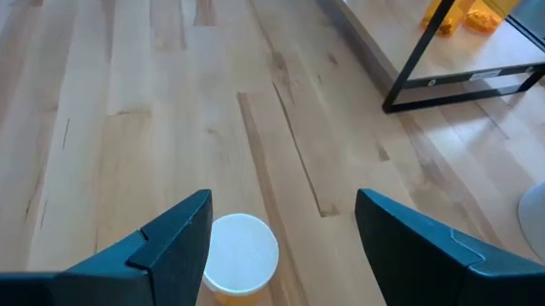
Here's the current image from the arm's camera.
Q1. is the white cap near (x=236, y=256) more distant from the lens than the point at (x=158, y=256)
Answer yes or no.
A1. Yes

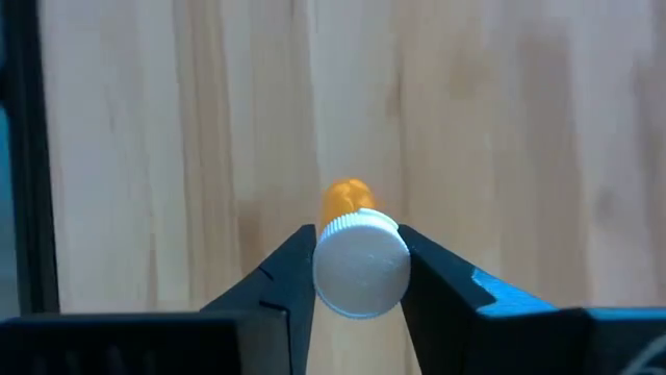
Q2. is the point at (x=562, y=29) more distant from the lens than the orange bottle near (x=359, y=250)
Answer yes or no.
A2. Yes

